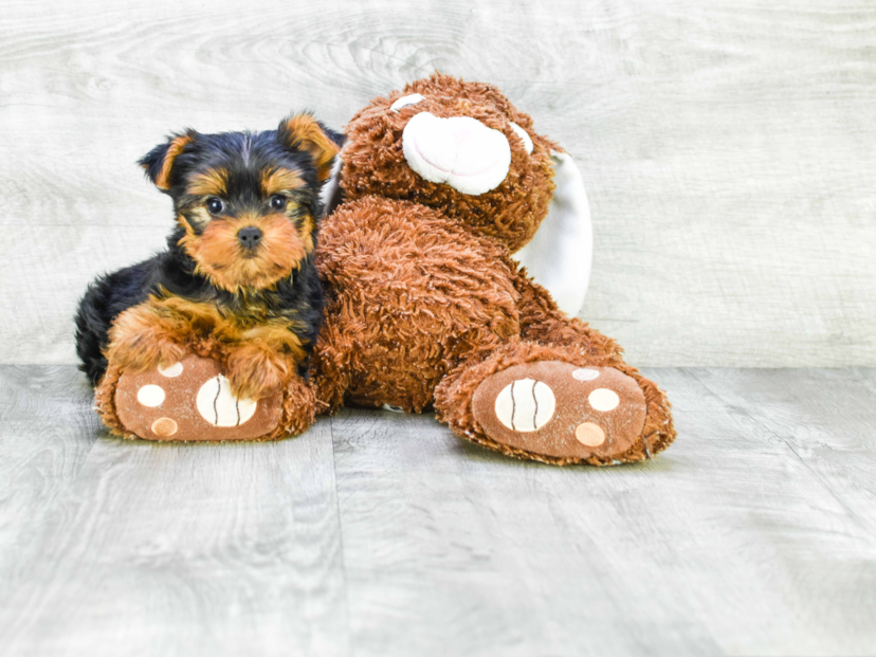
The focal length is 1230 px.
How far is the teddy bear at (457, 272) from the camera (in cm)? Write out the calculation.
Edge pixels: (493, 85), (493, 450)
Real size ≈ 23.0 cm
Size in the image = 450 − 85 = 365 px
Distance from the camera = focal length × real size / size in the image = 1230 × 23.0 / 365 = 77.5 cm
